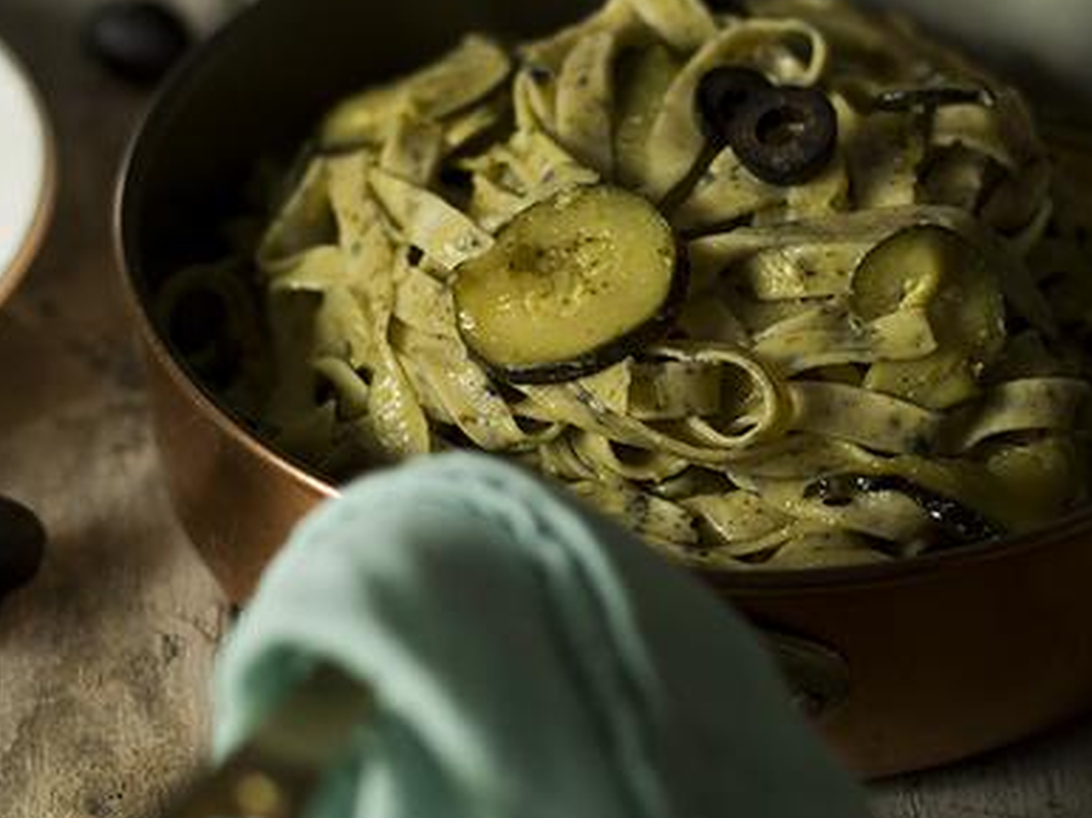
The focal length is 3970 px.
[INFO] the zucchini slice at pixel (570, 284) width (real): 4.3 cm
[INFO] estimated depth of the zucchini slice at pixel (570, 284): 73.4 cm
